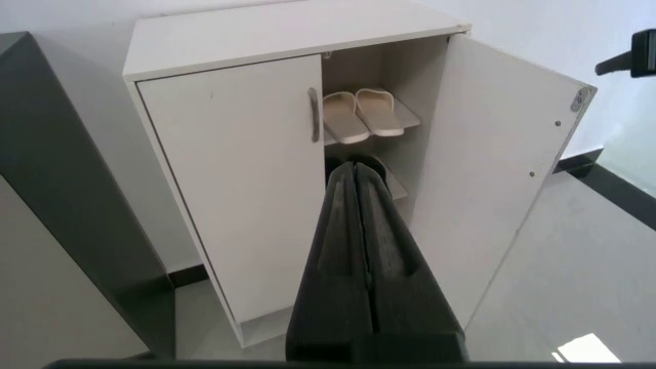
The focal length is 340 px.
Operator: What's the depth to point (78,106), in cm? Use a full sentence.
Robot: The range from the camera to point (78,106) is 67.9 centimeters.
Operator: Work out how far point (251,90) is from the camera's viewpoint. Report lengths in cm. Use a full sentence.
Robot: The camera sees point (251,90) at a depth of 49.3 centimeters.
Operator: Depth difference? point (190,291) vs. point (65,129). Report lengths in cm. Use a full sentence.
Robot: How much farther point (190,291) is than point (65,129) from the camera: 42.1 centimeters.
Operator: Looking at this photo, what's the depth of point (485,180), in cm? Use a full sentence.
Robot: The camera is separated from point (485,180) by 65.0 centimeters.
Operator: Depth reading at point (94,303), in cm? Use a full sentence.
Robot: In this image, the depth of point (94,303) is roughly 62.8 centimeters.
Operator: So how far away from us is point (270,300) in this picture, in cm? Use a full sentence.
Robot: The scene depth at point (270,300) is 84.0 centimeters.
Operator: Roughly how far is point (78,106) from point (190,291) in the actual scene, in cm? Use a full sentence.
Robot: Point (78,106) and point (190,291) sit about 61.9 centimeters from each other.
